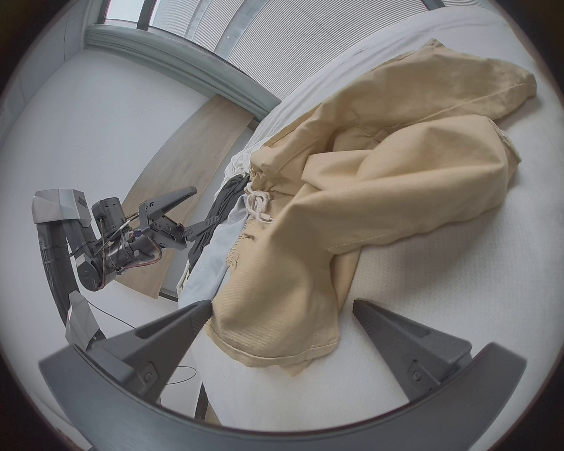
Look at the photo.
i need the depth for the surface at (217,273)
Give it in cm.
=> 29.6
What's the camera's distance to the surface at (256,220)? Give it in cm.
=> 23.2
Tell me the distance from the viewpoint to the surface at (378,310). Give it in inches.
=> 2.5
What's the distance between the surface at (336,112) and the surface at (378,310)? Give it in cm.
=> 13.6
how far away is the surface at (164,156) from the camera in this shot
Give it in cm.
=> 73.8
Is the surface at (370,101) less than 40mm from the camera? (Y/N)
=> N
